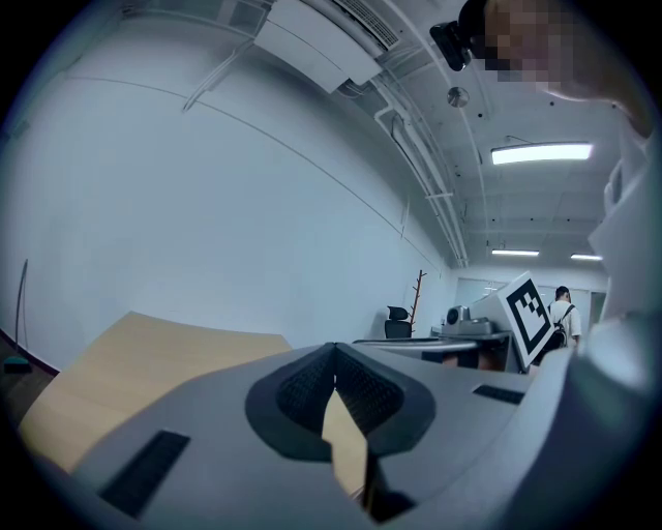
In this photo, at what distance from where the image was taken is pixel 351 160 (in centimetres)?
141.5

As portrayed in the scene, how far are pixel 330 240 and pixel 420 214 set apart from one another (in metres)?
2.17

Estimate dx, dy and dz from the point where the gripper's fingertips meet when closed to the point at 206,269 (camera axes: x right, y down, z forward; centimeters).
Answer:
(-72.0, -2.4, 64.8)

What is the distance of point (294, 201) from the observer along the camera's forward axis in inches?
42.36

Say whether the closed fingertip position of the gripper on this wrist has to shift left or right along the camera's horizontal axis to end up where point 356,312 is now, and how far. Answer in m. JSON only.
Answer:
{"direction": "right", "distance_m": 0.253}

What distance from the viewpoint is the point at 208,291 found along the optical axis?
2.514 feet

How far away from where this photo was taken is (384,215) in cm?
178.8

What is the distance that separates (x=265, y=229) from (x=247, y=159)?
0.49 metres

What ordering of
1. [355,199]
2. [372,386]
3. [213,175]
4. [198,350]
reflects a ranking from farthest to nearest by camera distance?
[355,199] > [213,175] > [198,350] > [372,386]

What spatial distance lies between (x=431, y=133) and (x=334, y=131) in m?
1.24

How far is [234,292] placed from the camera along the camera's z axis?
86.0cm

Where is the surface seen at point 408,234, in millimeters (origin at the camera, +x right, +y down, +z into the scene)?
(1173, -459, 2215)

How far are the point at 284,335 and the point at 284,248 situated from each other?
2.101ft

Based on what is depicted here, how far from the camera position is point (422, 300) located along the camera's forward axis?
2.78 m

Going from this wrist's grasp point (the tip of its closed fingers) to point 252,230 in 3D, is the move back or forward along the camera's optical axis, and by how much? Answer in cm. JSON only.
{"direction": "forward", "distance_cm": 80.4}

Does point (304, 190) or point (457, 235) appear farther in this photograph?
point (457, 235)

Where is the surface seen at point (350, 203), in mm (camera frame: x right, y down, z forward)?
(183, -584, 1427)

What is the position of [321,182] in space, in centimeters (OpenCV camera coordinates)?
(-8.1, -68.2, 121.1)

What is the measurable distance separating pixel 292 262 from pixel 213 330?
0.67m

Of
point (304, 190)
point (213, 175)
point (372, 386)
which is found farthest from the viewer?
point (304, 190)

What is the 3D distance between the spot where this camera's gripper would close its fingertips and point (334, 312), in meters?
1.31

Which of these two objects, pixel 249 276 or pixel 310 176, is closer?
pixel 249 276

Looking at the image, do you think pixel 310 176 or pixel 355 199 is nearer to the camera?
pixel 310 176

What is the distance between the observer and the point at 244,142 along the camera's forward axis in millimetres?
810

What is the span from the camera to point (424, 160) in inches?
63.13

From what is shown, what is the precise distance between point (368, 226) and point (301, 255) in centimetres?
84.6

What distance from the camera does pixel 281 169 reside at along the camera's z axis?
99.5cm
